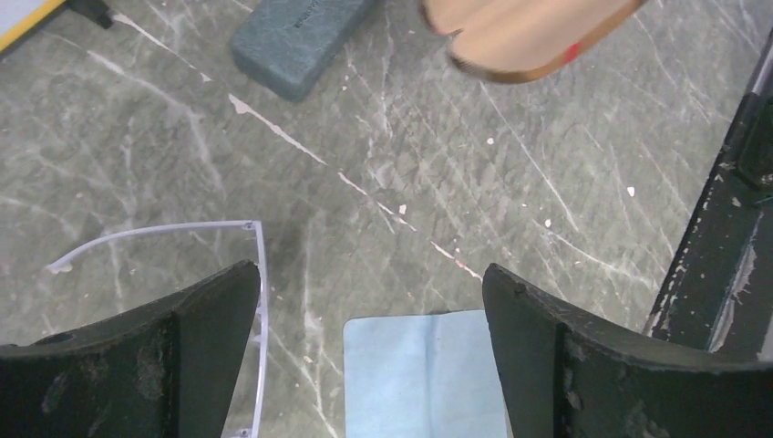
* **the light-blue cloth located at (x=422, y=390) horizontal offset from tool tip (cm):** right by 3.6
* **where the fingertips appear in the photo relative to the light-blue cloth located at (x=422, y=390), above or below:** above
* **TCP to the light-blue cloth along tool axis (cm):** 1.4
